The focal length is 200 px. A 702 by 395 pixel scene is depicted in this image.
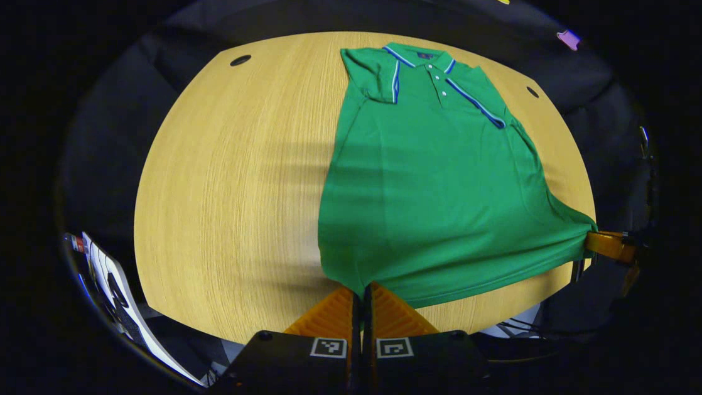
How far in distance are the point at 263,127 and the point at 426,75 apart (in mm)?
325

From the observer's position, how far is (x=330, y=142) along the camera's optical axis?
0.254 meters

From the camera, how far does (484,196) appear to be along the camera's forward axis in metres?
0.231

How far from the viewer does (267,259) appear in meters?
0.205

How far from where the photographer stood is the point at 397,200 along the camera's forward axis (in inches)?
8.93

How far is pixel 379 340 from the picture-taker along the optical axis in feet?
0.213

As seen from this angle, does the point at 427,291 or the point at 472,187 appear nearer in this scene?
the point at 427,291

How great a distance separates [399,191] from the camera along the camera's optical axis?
0.230 meters

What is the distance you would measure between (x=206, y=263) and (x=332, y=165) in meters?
0.218

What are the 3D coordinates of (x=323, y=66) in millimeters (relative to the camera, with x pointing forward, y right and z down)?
(313, -59, -291)

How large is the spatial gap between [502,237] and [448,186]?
0.364 feet

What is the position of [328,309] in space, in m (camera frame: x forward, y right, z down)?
(0.105, -0.015, 0.077)

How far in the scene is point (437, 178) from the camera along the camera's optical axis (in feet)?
0.777

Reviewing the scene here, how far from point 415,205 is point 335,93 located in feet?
0.763

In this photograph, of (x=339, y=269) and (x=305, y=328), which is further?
(x=339, y=269)

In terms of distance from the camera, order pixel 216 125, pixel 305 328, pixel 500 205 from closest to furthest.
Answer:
pixel 305 328, pixel 500 205, pixel 216 125

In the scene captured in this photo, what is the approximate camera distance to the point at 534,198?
0.748ft

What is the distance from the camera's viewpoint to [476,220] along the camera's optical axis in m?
0.218

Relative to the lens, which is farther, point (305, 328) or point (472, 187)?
point (472, 187)

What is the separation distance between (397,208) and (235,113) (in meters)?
0.308

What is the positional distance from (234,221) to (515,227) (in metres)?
0.376

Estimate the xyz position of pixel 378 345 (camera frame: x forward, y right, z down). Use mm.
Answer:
(61, 10, 69)

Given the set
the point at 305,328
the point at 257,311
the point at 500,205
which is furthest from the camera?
the point at 500,205
